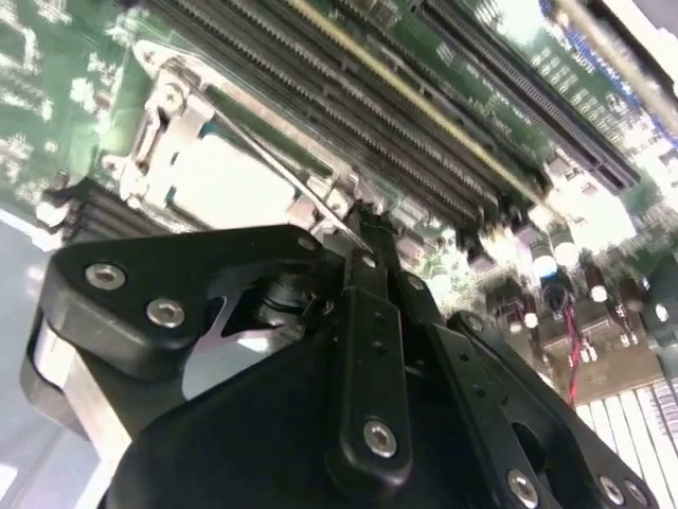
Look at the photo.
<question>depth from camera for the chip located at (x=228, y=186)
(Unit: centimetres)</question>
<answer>16.2 cm.</answer>
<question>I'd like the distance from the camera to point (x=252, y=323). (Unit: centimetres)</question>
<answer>11.0 cm.</answer>
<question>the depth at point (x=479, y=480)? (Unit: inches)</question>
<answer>2.5 in.</answer>
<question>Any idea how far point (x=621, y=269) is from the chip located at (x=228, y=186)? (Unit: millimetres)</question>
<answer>159 mm.</answer>
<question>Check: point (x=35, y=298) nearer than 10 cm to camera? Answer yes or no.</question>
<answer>No.</answer>
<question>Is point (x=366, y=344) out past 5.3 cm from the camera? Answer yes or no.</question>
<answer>Yes.</answer>
